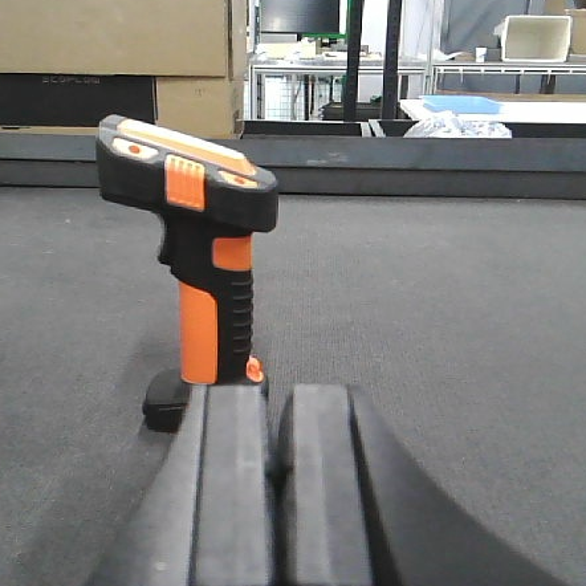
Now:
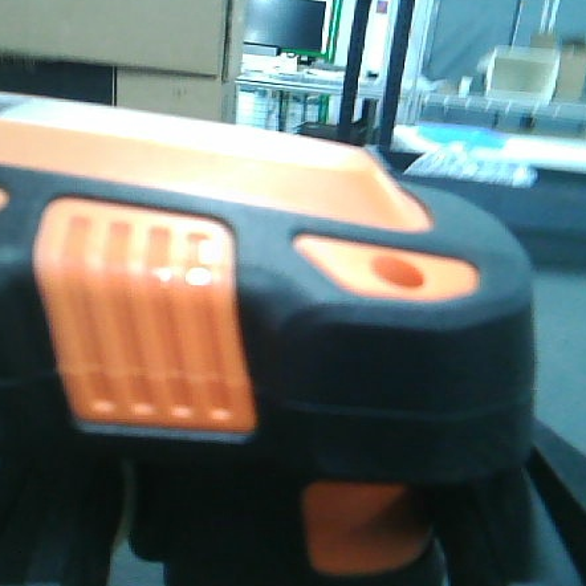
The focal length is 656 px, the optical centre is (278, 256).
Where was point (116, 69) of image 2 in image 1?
[154, 77]
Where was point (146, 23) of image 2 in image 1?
[173, 44]
